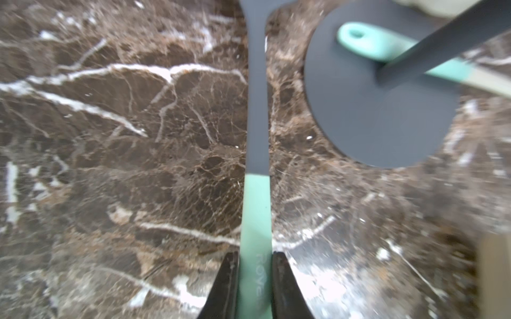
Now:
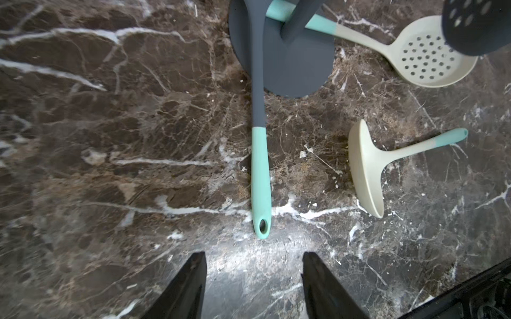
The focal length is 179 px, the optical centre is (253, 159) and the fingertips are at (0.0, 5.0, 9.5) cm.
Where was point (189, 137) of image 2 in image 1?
[228, 205]
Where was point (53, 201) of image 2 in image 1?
[69, 258]
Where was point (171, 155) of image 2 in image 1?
[203, 226]
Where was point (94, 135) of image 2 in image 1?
[124, 188]
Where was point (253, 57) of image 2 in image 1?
[330, 106]
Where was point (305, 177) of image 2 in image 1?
[382, 290]
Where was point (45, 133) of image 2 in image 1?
[79, 179]
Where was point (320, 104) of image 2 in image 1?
[421, 181]
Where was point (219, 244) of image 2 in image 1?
out of view
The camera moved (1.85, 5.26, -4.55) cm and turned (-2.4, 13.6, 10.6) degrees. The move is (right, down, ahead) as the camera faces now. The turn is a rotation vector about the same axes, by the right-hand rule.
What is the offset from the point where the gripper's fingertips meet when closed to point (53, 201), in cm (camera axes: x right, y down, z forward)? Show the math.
In image 1: (69, 258)
Lens distortion: small
Without the rotation = (69, 258) rotated by (2.4, -13.6, -10.6) degrees = (-8, 326)
Parallax in y = 326 - 201 = 125 px
Pixels from centre = 326 - 159 = 167 px
Depth = (focal length * move down - pixels from centre * move ahead) / parallax = (179 * 5.26 - 167 * (-4.55)) / 125 = (941.54 - (-759.85)) / 125 = 1701.39 / 125 = 13.6 cm
Right of the camera ≈ -15.3 cm
Down from the camera ≈ 3.0 cm
From the fingertips = (right, down, depth) - fingertips = (-15.3, 3.0, 13.6) - (0.0, 5.0, 9.5) = (-15.3, -2.0, 4.1) cm
Between the fingers? no
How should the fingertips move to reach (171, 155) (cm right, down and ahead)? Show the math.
In image 1: (203, 226)
Lens distortion: small
Without the rotation = (203, 226) rotated by (2.4, -13.6, -10.6) degrees = (169, 236)
Parallax in y = 236 - 155 = 81 px
Pixels from centre = 236 - 159 = 77 px
Depth = (focal length * move down - pixels from centre * move ahead) / parallax = (179 * 5.26 - 77 * (-4.55)) / 81 = (941.54 - (-350.35)) / 81 = 1291.89 / 81 = 15.9 cm
Right of the camera = (x - centre x) * depth / focal length = (171 - 253) * 15.9 / 179 = -7.3 cm
Down from the camera = (y - centre y) * depth / focal length = (155 - 159) * 15.9 / 179 = -0.4 cm
From the fingertips = (right, down, depth) - fingertips = (-7.3, -0.4, 15.9) - (0.0, 5.0, 9.5) = (-7.3, -5.4, 6.4) cm
Between the fingers? no
